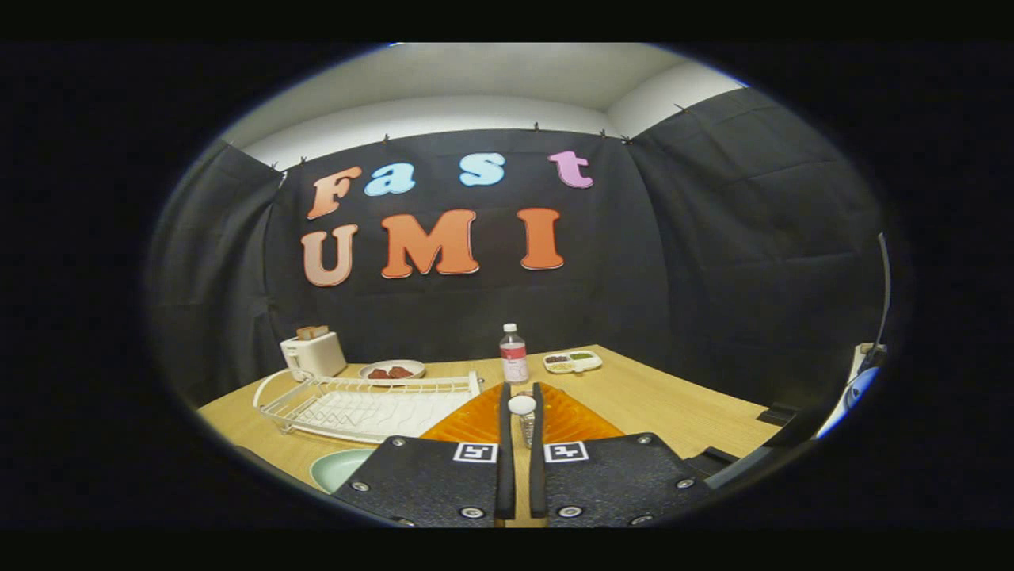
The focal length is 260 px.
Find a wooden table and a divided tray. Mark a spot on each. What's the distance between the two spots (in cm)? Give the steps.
Wooden table: at (673, 397), depth: about 40.0 cm
Divided tray: at (572, 362), depth: about 67.2 cm
Difference in the image plane: about 15.5 cm
Depth difference = 67.2 - 40.0 = 27.2 cm
Straight-line distance = sqrt(difference in the image plane^2 + depth difference^2) = sqrt(15.5^2 + 27.2^2) = 31.3 cm
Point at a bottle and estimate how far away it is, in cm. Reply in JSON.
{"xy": [513, 354], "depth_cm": 59.3}
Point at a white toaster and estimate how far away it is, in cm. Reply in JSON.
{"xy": [313, 353], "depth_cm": 56.4}
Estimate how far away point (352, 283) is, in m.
0.78
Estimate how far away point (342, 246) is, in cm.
76.9
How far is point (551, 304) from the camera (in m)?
0.88
